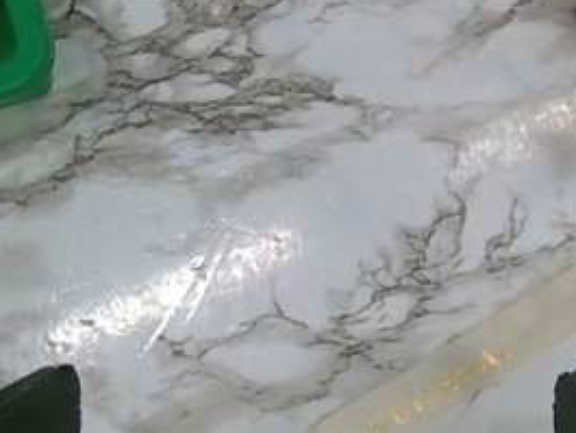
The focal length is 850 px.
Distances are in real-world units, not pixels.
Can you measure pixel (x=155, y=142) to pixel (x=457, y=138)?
About 13.5 cm apart.

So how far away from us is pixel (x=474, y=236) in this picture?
Around 37.8 cm.

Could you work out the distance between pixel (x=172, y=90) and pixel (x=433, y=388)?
Roughly 17.6 cm in a straight line.

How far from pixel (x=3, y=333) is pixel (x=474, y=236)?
Just about 21.2 cm.

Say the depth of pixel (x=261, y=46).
Pixel (x=261, y=46) sits about 39.0 cm away.

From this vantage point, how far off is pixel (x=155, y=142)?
The camera is 38.6 cm from pixel (x=155, y=142).

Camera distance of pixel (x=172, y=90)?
Estimated at 38.9 cm.

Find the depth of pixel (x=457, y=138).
Looks like 38.3 cm.

